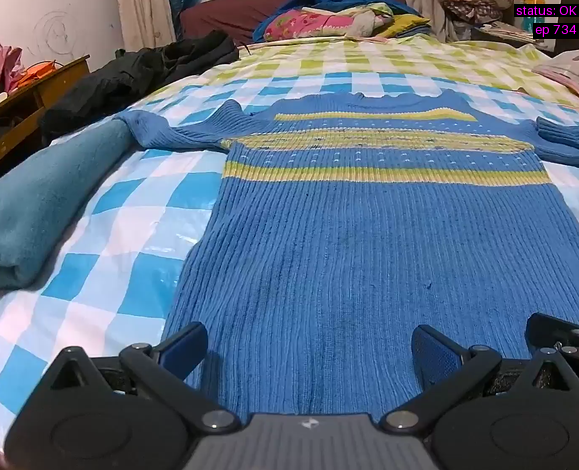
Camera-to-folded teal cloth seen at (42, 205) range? That's 25 cm.
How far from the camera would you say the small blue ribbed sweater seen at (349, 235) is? It's about 22 cm away.
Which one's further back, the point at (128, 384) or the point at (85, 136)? The point at (85, 136), I'd say.
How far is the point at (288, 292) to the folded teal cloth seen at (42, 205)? My estimate is 27 cm.
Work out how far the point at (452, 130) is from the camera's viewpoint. Roughly 33 cm.
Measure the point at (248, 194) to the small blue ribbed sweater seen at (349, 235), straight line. I get 10 cm.
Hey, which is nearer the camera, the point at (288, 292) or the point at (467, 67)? The point at (288, 292) is the nearer one.
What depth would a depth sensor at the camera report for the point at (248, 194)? Roughly 27 cm.
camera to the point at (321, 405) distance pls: Maybe 14 cm.
